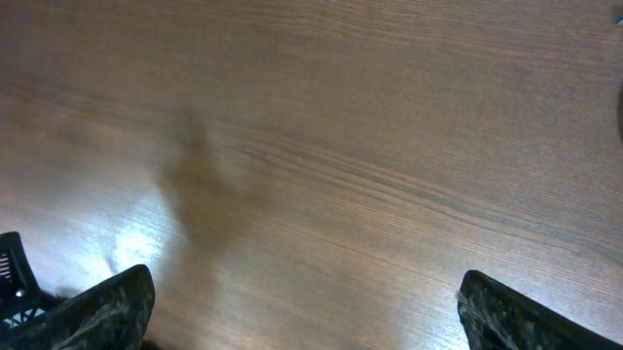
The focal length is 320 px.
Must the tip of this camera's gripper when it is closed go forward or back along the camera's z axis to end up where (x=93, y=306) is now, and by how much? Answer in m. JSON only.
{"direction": "back", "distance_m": 0.025}

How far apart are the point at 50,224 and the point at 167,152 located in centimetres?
27.3

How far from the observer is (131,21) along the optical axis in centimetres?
45.2

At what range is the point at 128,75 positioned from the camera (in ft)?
1.504

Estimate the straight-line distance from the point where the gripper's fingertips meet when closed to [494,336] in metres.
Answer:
0.050

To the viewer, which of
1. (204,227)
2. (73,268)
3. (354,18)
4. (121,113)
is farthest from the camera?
(73,268)

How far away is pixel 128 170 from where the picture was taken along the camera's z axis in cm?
46.9

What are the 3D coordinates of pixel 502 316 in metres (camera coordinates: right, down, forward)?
(0.046, 0.034, 0.075)

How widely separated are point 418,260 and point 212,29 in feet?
1.264

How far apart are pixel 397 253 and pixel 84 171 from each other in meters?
0.485

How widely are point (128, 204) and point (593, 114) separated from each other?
0.579m

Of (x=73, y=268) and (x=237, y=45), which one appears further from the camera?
(x=73, y=268)

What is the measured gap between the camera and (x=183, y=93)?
0.433m

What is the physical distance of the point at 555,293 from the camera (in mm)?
318

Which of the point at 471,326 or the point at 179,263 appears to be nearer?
the point at 471,326

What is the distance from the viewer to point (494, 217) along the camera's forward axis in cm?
33.0

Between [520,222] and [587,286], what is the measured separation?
0.085 meters

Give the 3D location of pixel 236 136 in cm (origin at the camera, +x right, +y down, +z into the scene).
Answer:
(-9.5, -4.8, 41.3)

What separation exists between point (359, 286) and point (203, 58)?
35.4 cm

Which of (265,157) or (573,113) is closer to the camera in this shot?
(573,113)

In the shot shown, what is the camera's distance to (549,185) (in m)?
0.314

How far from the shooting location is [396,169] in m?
0.356

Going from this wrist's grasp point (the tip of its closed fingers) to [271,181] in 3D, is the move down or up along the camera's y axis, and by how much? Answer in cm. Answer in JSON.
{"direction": "up", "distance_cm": 2.5}

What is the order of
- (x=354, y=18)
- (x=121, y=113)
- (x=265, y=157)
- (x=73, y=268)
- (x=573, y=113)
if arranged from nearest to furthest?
(x=573, y=113) < (x=354, y=18) < (x=265, y=157) < (x=121, y=113) < (x=73, y=268)

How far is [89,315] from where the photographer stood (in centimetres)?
6.8

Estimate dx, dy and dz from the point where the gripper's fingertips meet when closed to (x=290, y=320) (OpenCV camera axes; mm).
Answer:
(-24, 155, 312)

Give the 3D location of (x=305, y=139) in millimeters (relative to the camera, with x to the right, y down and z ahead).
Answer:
(-5, -41, 386)
